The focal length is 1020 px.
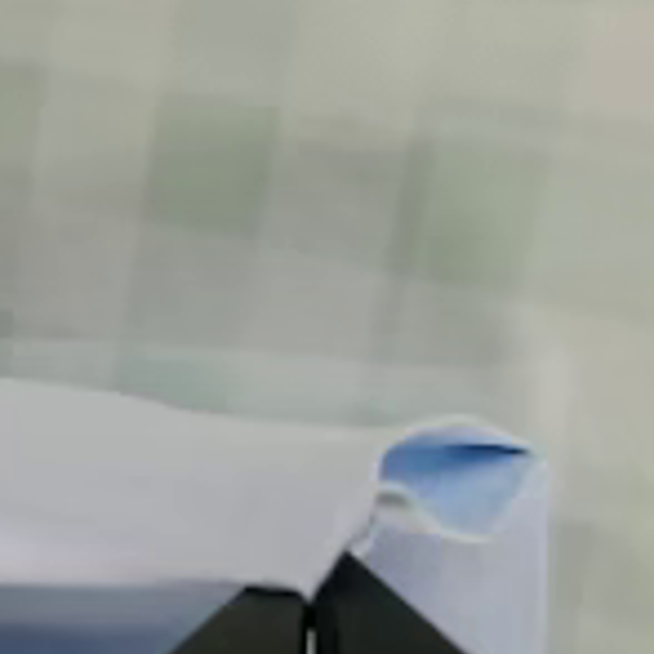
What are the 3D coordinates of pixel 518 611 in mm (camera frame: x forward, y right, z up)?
(295, 56, -83)

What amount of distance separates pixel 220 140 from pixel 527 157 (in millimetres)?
93

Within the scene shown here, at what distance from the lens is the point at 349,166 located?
0.304 m

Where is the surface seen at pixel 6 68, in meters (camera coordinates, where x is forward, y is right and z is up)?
(0.336, -0.105, 0.084)

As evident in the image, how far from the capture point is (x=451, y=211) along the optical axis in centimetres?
29.5

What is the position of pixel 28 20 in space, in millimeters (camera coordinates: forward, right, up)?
(332, -96, 99)

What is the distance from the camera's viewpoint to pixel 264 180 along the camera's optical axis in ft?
1.023

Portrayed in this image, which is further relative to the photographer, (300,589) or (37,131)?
(37,131)

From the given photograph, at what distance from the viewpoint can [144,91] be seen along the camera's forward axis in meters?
0.322

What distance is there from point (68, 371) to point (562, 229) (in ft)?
0.538

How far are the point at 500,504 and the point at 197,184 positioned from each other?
0.439 ft

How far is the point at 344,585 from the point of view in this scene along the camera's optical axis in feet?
0.557

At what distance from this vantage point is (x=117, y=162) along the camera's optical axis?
0.326m

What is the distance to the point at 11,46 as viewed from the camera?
33.5cm

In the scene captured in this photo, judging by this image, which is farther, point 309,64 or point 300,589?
point 309,64

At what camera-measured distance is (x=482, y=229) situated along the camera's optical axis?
11.54 inches

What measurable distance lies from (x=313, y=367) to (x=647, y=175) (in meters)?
0.109

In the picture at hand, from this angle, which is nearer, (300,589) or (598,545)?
(300,589)

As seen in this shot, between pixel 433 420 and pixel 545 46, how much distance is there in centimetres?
10.9

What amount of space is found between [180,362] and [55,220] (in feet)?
0.206

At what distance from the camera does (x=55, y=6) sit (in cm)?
32.9
